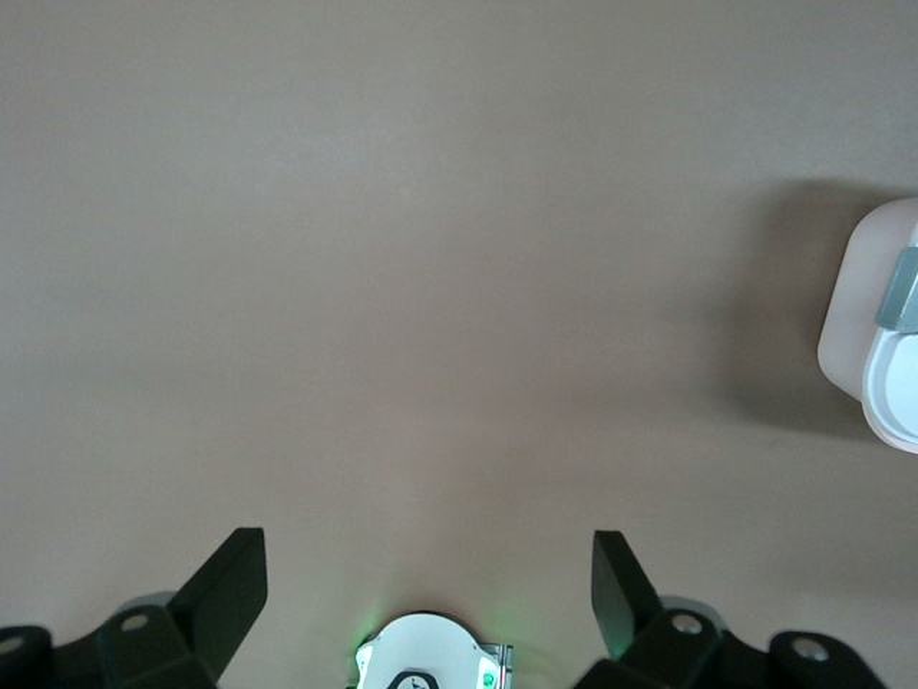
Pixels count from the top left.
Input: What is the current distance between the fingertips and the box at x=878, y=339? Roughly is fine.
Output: around 45 cm
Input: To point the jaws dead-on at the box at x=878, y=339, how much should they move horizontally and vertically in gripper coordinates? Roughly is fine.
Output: 34 cm right / 5 cm up
